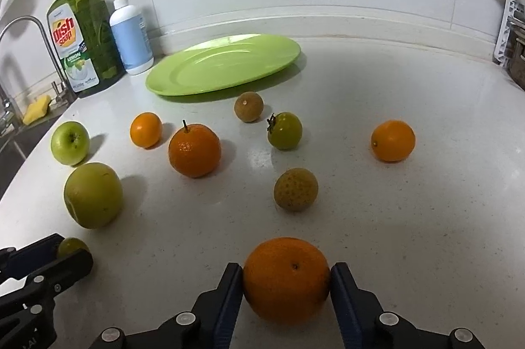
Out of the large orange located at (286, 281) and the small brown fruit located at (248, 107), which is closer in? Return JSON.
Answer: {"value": "large orange"}
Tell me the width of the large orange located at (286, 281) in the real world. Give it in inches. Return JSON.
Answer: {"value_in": 1.5}
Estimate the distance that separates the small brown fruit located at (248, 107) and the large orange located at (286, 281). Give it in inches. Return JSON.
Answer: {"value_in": 6.7}
